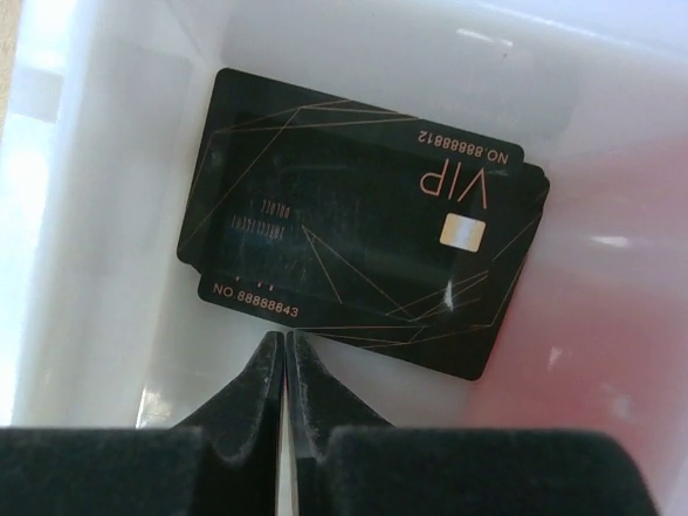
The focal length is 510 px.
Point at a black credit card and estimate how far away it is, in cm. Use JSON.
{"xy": [365, 210], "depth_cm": 14.6}
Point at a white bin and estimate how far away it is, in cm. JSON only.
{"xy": [626, 87], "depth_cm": 13.7}
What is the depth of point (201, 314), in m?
0.155
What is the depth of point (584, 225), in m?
0.149
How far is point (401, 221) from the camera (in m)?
0.146
